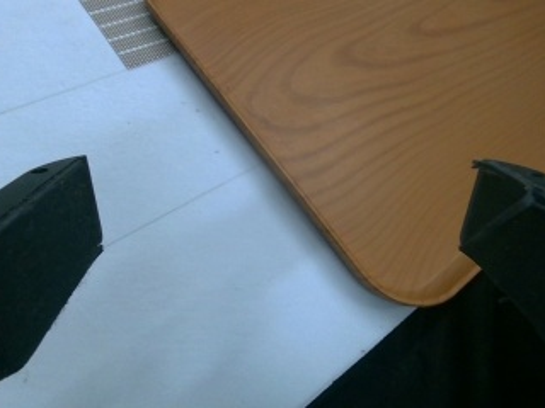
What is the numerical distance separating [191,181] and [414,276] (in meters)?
0.12

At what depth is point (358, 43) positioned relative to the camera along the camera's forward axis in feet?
0.84

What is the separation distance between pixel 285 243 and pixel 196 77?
0.12 meters

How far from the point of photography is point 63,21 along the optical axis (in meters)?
0.22

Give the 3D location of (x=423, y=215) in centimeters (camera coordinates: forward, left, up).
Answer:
(20.8, -8.3, -0.6)

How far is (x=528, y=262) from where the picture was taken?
0.235ft

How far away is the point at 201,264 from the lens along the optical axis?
0.565 feet

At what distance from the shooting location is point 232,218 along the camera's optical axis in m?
0.19

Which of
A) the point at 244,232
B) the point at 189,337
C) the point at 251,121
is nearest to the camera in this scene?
the point at 189,337

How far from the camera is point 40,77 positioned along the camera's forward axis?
0.20 meters

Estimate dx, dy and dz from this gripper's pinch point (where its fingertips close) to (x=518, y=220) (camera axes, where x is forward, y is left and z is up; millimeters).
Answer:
(-35, -48, -8)

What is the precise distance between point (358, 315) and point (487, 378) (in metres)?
0.07

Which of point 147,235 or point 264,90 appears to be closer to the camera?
point 147,235

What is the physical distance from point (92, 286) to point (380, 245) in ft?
0.46

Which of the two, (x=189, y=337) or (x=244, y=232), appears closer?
(x=189, y=337)

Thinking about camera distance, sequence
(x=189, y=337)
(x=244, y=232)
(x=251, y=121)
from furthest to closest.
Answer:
(x=251, y=121)
(x=244, y=232)
(x=189, y=337)

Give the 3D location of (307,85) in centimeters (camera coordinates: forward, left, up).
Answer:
(23.0, -2.1, 7.3)

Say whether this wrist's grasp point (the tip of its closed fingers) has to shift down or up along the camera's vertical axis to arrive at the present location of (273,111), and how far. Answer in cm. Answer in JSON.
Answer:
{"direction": "up", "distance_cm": 5.0}

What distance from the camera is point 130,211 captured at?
0.17 metres

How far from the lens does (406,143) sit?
8.96 inches

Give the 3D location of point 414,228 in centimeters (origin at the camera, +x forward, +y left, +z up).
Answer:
(20.3, -7.6, -1.3)

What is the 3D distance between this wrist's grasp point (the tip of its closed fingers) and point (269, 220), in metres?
0.08

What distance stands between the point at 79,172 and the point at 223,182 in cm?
11.6

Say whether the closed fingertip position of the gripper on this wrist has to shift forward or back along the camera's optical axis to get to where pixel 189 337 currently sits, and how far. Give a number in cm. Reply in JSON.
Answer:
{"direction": "forward", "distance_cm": 4.9}

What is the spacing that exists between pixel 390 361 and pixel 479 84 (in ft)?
0.67

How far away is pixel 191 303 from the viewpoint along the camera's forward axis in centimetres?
16.4
